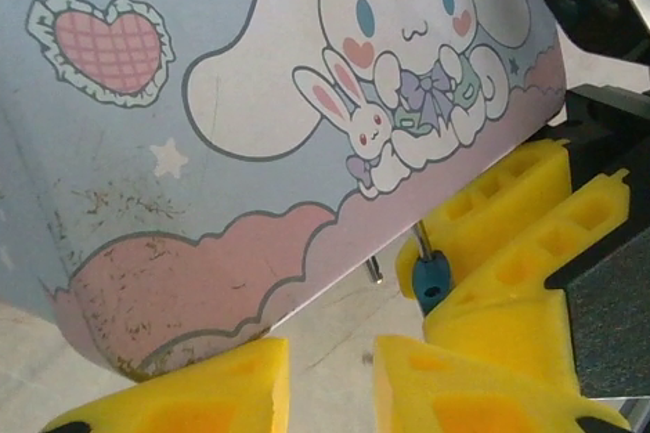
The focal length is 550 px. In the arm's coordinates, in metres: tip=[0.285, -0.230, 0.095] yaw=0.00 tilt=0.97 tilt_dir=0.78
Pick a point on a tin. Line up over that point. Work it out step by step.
Tin: at (237, 32)
Where the gripper would land: (302, 358)
Offset right in the image ≈ -0.018 m
Offset up in the image ≈ 0.056 m
Image right, in the arm's axes = (cos(yaw), sin(yaw)) = (cos(0.00), sin(0.00)) = (1.000, 0.000)
Image up, in the arm's axes = (-sin(yaw), cos(yaw)) = (0.000, 1.000)
Move = offset right · image right + offset up · image up = -0.018 · (1.000, 0.000) + 0.056 · (0.000, 1.000) = (-0.018, 0.056) m
Target = tip + move = (0.285, -0.230) + (-0.018, 0.056) = (0.267, -0.174) m
Distance to move = √((-0.018)² + 0.056²) = 0.059 m
Lined up to begin with (within 0.02 m)? 0.059 ≥ 0.02, so no
